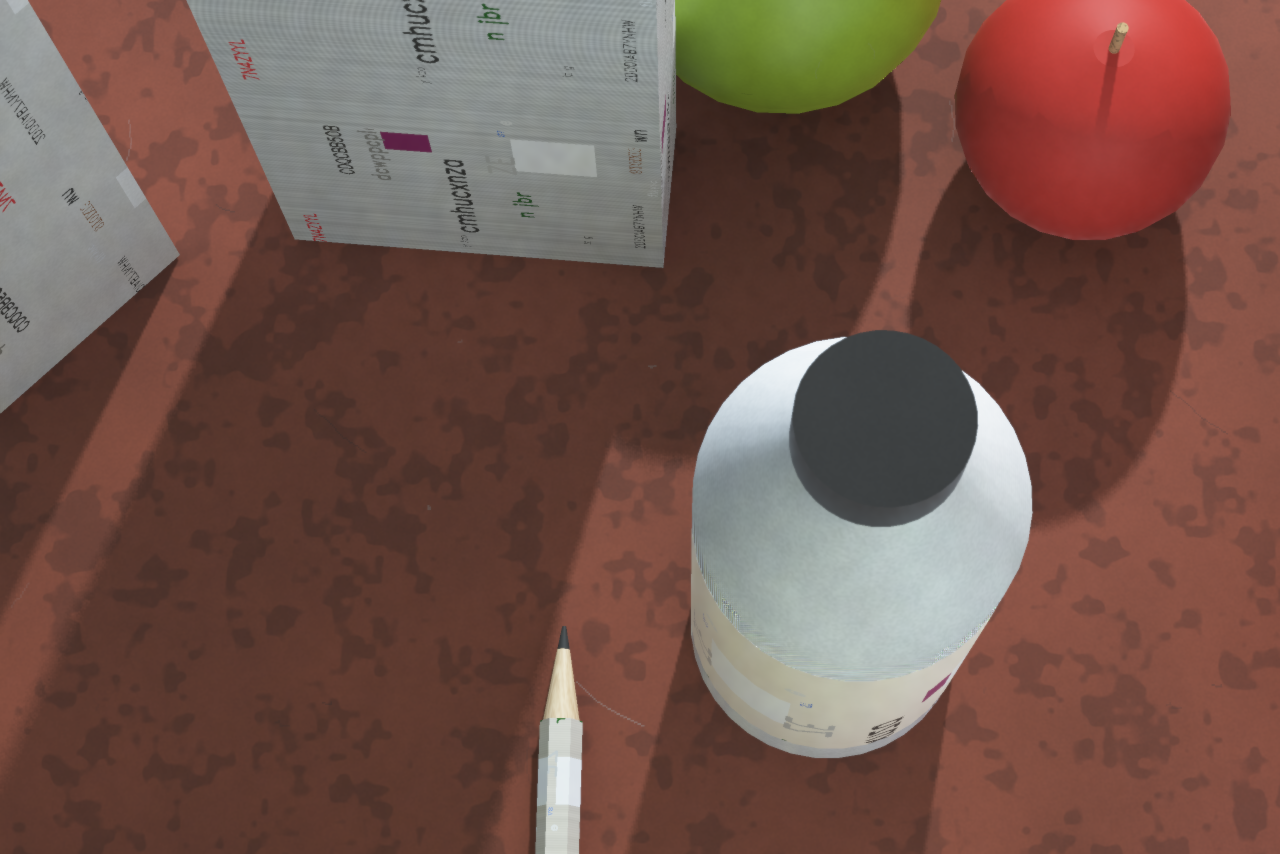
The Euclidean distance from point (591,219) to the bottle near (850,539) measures 16 cm.
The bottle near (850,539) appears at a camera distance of 38 cm.
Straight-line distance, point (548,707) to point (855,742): 7 cm.
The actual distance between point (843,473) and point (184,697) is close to 22 cm.
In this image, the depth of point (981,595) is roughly 40 cm.
